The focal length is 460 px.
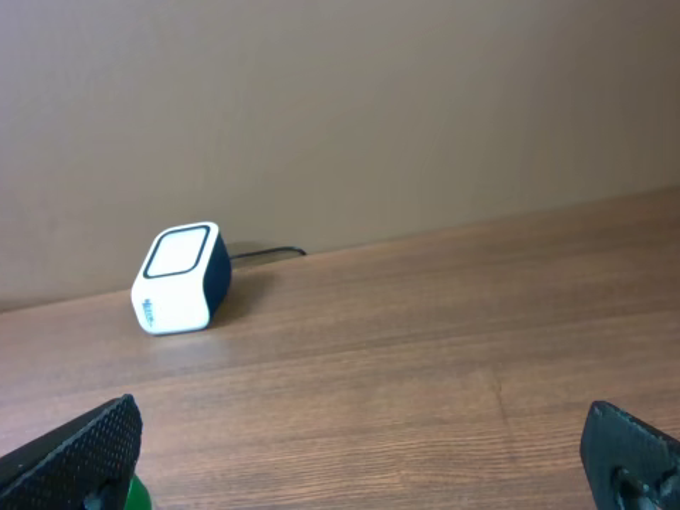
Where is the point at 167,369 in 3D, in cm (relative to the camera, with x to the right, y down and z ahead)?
(-17.5, 11.7, 47.7)

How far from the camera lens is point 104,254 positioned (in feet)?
2.233

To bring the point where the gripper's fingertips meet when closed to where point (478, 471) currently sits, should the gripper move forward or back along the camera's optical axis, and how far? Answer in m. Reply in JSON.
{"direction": "forward", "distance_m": 0.190}

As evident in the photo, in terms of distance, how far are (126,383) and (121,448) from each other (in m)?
0.428

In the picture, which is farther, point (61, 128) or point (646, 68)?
point (61, 128)

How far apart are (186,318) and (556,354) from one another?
1.260 feet

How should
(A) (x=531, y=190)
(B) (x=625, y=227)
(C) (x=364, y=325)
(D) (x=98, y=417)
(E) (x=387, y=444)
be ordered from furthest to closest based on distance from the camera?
(A) (x=531, y=190), (B) (x=625, y=227), (C) (x=364, y=325), (E) (x=387, y=444), (D) (x=98, y=417)

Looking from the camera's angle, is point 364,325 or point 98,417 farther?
point 364,325

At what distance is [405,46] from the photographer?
526 mm

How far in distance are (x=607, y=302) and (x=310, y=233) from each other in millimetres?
377

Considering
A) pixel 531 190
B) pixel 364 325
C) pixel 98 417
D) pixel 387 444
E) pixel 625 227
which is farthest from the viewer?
pixel 531 190

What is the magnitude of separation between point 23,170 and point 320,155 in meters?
0.402

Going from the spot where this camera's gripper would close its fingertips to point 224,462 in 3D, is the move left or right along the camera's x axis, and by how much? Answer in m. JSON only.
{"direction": "left", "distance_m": 0.089}

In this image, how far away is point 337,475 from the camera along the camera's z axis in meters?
0.309

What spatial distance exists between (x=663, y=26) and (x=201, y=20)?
0.525m

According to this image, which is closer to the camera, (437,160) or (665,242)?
(665,242)

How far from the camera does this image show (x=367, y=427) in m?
0.341

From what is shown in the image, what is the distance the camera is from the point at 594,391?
318 millimetres

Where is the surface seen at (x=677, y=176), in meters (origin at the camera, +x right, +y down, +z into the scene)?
(0.438, -0.102, 0.570)

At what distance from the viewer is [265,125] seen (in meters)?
0.581

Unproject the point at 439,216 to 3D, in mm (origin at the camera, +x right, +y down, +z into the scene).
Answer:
(136, -53, 619)

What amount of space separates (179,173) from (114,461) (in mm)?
576

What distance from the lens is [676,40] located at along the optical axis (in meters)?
0.502

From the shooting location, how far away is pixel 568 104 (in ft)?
1.777

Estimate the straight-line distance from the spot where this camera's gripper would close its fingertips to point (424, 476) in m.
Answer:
0.229

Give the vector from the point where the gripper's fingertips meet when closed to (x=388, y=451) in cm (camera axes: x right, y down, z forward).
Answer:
(3.0, 10.1, 22.2)

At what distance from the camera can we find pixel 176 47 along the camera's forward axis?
0.545 m
